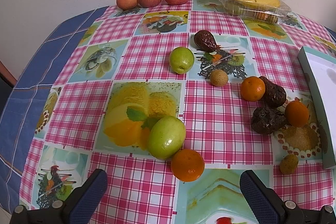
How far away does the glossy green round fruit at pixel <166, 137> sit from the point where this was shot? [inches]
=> 6.6 in
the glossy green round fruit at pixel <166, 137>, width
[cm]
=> 4.9 cm
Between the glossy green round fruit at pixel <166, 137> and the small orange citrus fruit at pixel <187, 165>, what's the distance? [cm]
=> 3.6 cm
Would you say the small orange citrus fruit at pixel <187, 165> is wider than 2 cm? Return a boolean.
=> True
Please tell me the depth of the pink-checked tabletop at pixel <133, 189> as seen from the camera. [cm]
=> 17.8 cm
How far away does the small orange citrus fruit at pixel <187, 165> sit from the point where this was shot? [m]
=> 0.157 m
